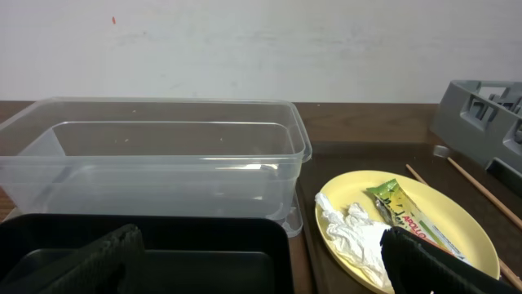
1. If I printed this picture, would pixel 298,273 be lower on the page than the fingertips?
Yes
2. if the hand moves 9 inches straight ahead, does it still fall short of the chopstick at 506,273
No
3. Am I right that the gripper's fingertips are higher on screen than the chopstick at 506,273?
Yes
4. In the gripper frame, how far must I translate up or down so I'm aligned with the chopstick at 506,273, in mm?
Down: 159 millimetres
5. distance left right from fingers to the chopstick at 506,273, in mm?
Right: 247 millimetres
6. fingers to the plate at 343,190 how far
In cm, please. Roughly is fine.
Around 29 centimetres
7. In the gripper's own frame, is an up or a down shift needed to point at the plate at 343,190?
Down
